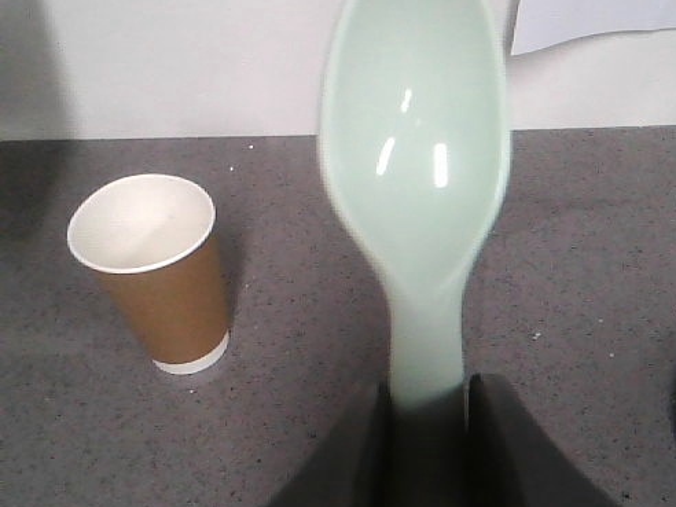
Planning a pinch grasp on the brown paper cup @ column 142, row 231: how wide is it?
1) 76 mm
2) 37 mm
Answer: 1) 76 mm
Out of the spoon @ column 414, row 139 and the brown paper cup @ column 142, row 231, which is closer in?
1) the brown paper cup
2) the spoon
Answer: 2) the spoon
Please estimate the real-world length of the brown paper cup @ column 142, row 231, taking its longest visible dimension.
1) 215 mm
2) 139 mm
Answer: 2) 139 mm
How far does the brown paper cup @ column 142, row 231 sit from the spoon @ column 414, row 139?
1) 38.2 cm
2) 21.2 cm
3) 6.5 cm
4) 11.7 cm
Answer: 1) 38.2 cm
